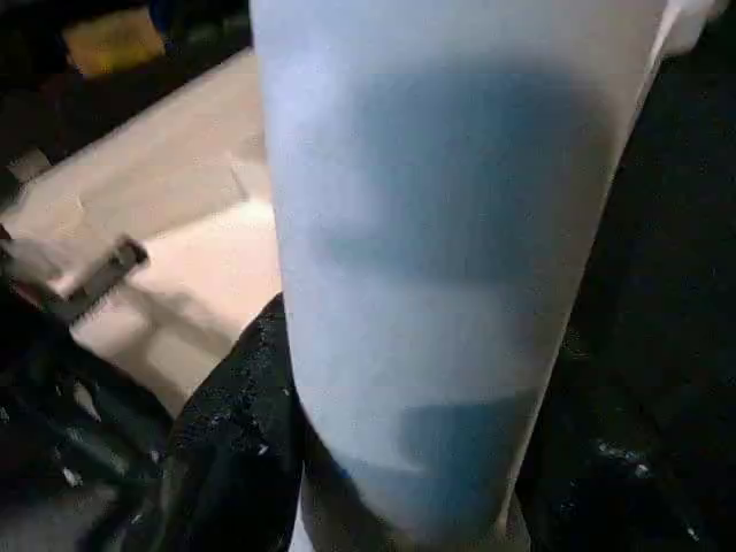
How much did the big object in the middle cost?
I can't tell its price from the photo.

What distance is the surface at 472,248 from the camera at in mm?
49

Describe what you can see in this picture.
A large whitish, cloudy-looking object with blurry blue-grey patches fills the middle of the view. Shiny black material sits around its lower part, and a pale, brightly lit surface is on the left. The rest of the scene is mostly dark and blurry.

closer to camera: the surface at 207,191 or the point near 438,253?
point near 438,253

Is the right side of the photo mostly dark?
Yes, it is.

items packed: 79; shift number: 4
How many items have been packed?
79 items have been packed.

